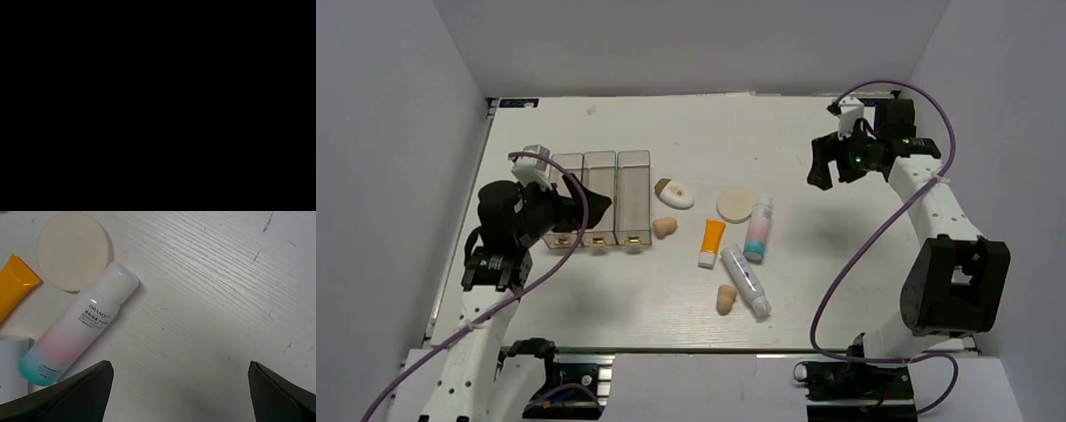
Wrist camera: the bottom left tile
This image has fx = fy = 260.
<question>For the next grasp on the puff @ (72,250), shift left or shift right? Tell me briefly.</question>
<answer>It's left for the puff @ (72,250).</answer>
<question>Compute the depth of the puff @ (72,250) in camera coordinates. Round it. Tell me briefly.</question>
<answer>About 11 inches from the camera.</answer>
<question>Tell me how much farther the gripper must advance to line up with the pink tube @ (79,334). Round it. Tell me briefly.</question>
<answer>4 inches more.</answer>
